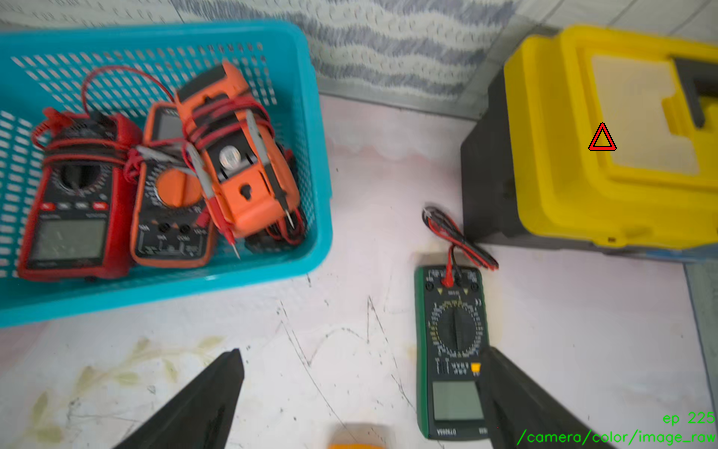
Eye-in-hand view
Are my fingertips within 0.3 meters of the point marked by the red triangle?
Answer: Yes
